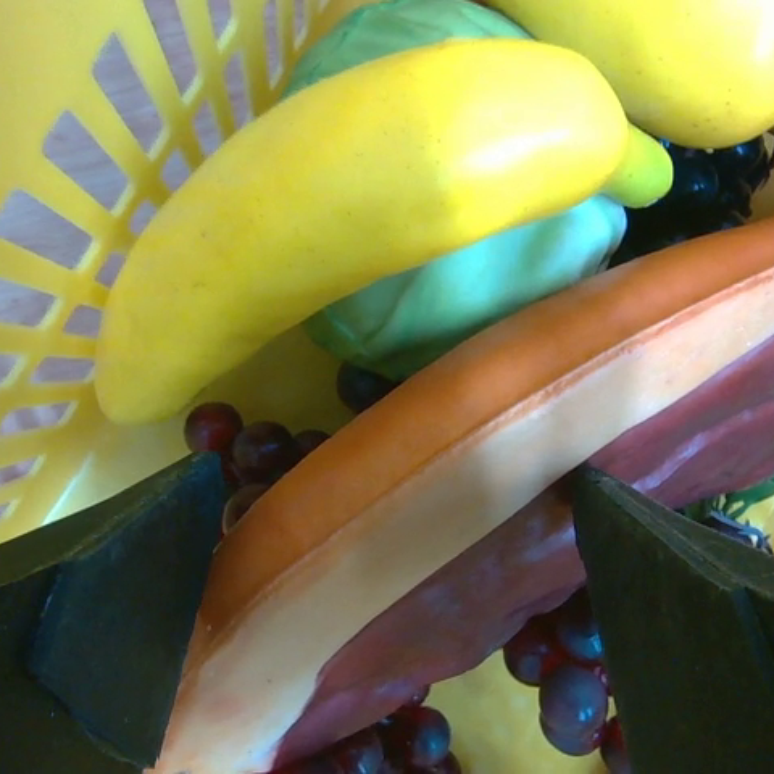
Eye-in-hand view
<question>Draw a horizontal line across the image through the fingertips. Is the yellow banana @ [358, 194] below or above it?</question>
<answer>In the image, the yellow banana @ [358, 194] is above the fingertips.</answer>
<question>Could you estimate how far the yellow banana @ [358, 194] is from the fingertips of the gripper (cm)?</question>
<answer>It's 6.8 cm.</answer>
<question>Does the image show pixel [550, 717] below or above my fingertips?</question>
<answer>In the image, pixel [550, 717] is below the fingertips.</answer>
